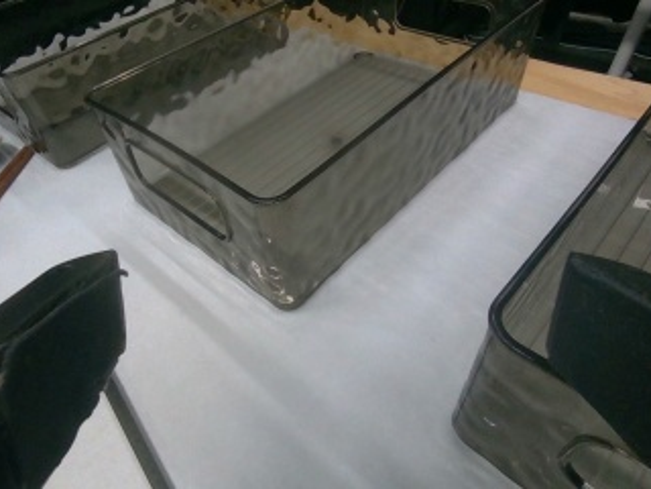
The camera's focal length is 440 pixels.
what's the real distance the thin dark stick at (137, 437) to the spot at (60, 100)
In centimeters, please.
23.6
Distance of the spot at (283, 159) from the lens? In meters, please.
0.307
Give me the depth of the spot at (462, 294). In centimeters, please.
22.9
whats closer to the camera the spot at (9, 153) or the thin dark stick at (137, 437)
thin dark stick at (137, 437)
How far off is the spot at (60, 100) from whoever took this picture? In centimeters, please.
29.1
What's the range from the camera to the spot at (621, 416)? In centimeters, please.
7.6
